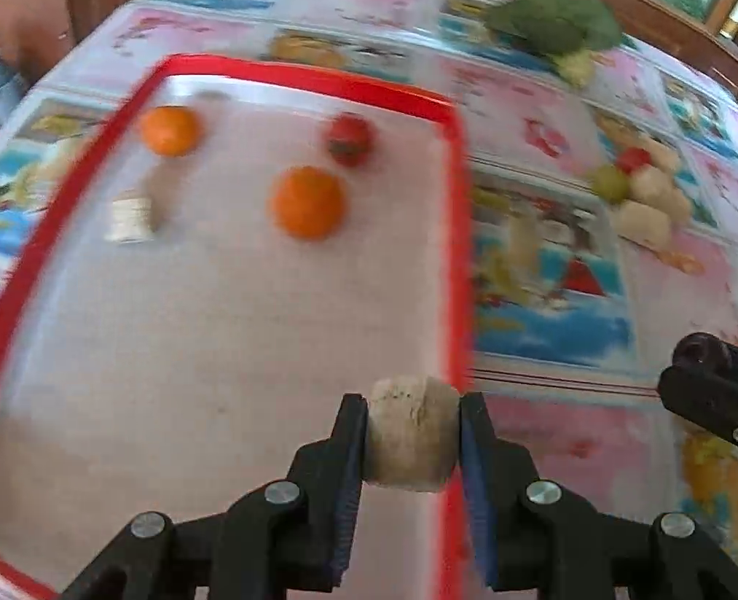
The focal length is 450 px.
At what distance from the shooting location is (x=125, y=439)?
0.155 metres

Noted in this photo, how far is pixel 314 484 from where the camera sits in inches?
3.31

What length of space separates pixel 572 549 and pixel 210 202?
21.9cm

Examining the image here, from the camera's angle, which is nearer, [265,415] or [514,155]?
[265,415]

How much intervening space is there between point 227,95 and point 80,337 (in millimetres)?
180

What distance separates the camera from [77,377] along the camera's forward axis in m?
0.163

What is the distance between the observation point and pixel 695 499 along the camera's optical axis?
0.577 feet

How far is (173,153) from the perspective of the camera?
223 millimetres

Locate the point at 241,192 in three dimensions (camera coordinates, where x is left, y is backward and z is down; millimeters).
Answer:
(69, -228, -57)

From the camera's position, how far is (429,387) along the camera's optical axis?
0.352ft

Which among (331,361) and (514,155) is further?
(514,155)

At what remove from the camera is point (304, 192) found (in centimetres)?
19.8

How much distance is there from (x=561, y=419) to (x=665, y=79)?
49.4 centimetres

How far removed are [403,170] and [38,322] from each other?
0.701ft

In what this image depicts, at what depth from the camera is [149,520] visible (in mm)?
69

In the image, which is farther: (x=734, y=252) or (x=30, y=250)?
(x=734, y=252)

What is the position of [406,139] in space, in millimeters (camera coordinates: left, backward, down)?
(-23, -267, -100)

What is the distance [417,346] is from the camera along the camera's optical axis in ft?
0.650

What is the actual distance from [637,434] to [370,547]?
0.479 ft

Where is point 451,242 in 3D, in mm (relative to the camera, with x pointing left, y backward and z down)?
(-40, -213, -28)

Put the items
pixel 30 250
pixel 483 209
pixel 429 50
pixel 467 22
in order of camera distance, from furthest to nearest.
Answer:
pixel 467 22, pixel 429 50, pixel 483 209, pixel 30 250

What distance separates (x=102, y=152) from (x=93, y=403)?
0.453ft

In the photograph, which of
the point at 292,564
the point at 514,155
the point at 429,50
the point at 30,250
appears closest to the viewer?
the point at 292,564
